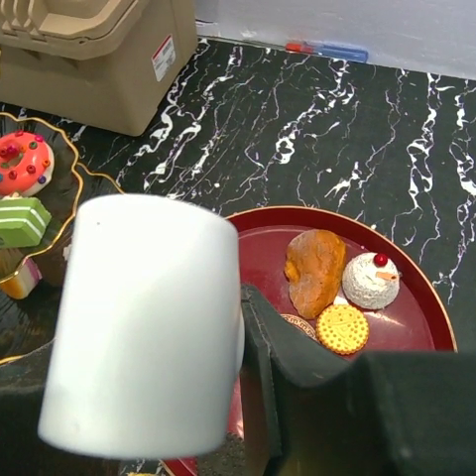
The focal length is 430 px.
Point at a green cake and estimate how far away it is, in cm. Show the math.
Location: (4, 223)
Endpoints: (3, 199), (5, 247)
Size in the image = sqrt((5 - 3)**2 + (247 - 199)**2) = 48 px
True size ~ 4.1 cm
Distance = focal length * true size / size in the image = 430 * 4.1 / 48 = 36.7 cm
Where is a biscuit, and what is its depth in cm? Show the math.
Location: (343, 322)
Endpoints: (315, 329), (368, 329)
Size in the image = 368 - 315 = 53 px
True size ~ 4.9 cm
Distance = focal length * true size / size in the image = 430 * 4.9 / 53 = 39.8 cm
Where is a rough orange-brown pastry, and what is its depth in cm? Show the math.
Location: (313, 270)
Endpoints: (310, 319), (318, 230)
Size in the image = sqrt((318 - 310)**2 + (319 - 230)**2) = 89 px
True size ~ 9.4 cm
Distance = focal length * true size / size in the image = 430 * 9.4 / 89 = 45.4 cm
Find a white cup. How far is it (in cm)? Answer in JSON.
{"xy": [147, 347], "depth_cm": 7.7}
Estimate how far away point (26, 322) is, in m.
0.47
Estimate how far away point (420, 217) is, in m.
0.47
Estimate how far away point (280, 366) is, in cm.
7.5
